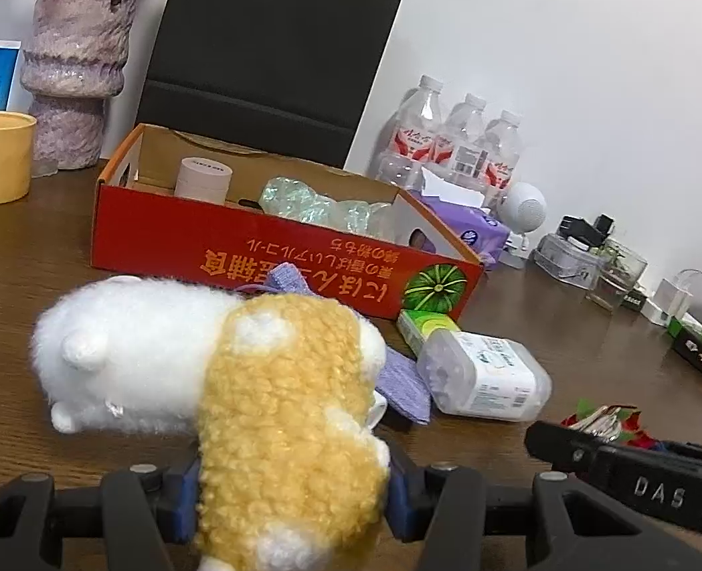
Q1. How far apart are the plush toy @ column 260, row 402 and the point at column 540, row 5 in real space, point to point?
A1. It's about 31.1 inches.

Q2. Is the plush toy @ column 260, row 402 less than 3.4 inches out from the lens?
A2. no

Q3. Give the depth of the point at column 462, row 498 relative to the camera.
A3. Roughly 3.5 inches.

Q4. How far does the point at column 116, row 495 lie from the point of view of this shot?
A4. 3.2 inches from the camera.

